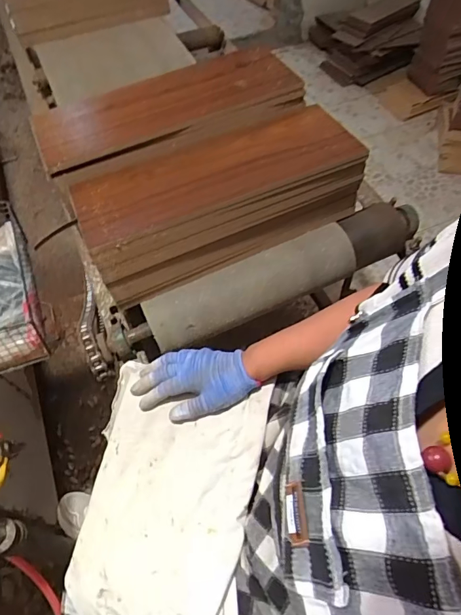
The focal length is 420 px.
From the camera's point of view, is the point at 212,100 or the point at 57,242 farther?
the point at 57,242

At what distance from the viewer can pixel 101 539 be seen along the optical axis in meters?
0.505

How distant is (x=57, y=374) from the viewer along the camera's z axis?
148.4 centimetres

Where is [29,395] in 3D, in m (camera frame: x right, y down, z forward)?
(-0.556, 0.242, 1.174)

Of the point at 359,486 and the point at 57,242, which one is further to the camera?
the point at 57,242

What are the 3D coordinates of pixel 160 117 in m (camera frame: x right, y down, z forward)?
(-0.124, -0.333, 0.746)

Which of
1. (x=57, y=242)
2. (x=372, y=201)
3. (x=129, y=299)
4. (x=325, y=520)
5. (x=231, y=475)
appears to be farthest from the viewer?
(x=57, y=242)

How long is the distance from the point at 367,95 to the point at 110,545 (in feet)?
8.676

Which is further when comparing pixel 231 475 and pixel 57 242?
pixel 57 242

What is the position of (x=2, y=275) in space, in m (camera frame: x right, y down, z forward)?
(-0.360, -0.050, 0.672)

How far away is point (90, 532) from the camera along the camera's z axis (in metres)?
0.516

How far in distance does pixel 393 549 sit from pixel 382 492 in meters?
0.030

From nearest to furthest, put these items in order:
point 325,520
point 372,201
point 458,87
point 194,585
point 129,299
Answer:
1. point 325,520
2. point 194,585
3. point 129,299
4. point 372,201
5. point 458,87

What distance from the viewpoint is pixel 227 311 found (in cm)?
73.9

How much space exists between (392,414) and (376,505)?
0.058 m

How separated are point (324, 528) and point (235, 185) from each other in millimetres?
513

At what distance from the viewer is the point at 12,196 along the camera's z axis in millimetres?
1968

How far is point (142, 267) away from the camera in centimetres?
67.1

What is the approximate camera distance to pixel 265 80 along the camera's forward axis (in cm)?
79.8

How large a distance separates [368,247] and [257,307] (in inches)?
9.84

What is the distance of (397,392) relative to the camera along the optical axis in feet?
0.916

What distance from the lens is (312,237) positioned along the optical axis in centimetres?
79.2

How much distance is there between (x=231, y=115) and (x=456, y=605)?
74.1cm
